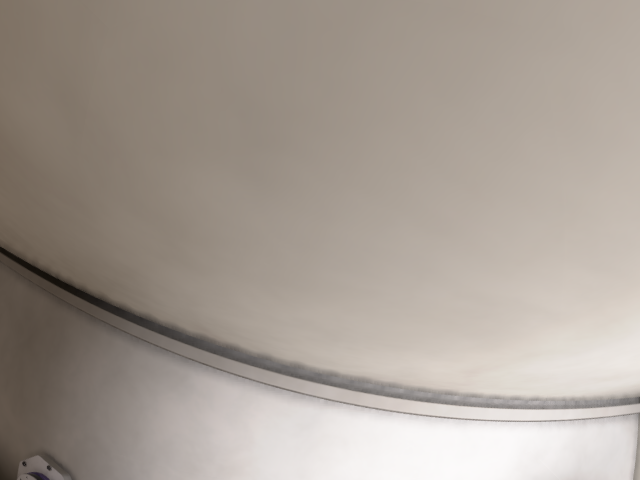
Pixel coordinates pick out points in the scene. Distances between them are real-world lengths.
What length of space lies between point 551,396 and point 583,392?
115 mm

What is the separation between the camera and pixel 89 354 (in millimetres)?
912

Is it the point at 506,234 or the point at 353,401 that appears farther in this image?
the point at 353,401

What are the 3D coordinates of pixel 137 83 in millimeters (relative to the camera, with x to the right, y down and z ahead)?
(-106, -91, 144)

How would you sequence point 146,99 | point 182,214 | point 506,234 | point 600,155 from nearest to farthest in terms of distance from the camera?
point 600,155
point 146,99
point 506,234
point 182,214

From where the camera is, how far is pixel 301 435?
32.32 inches

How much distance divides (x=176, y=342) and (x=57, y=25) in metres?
0.932

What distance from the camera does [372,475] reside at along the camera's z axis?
749 mm

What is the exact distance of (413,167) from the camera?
0.159 meters

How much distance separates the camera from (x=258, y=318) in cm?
50.0

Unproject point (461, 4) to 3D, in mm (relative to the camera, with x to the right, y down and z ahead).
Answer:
(51, -85, 82)

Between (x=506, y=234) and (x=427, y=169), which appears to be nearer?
(x=427, y=169)

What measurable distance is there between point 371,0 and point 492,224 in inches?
5.85

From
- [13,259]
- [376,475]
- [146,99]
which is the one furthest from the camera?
[13,259]

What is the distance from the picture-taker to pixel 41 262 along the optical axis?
0.870 meters

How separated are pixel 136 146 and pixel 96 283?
0.773 meters

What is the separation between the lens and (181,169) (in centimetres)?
20.6

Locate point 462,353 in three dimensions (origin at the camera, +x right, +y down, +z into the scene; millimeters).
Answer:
(222, 177, 431)

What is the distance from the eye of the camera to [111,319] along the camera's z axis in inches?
35.25

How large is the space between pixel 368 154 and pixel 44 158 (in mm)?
332

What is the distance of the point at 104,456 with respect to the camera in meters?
0.718

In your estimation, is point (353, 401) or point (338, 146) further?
point (353, 401)

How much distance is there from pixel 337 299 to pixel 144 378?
3.045ft
